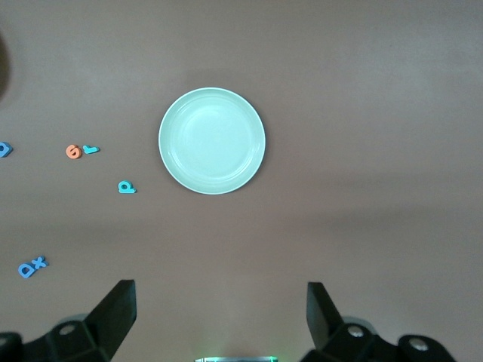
### From the wrist cam's point of view, where is the round mint-green plate at pixel column 212, row 133 relative to the gripper's aim, horizontally and vertically, in inches?
left 1.8 and up 4.2

### What distance along the pointing axis separates the jaws from the round mint-green plate at pixel column 212, row 133, in inches? Number only.
16.2

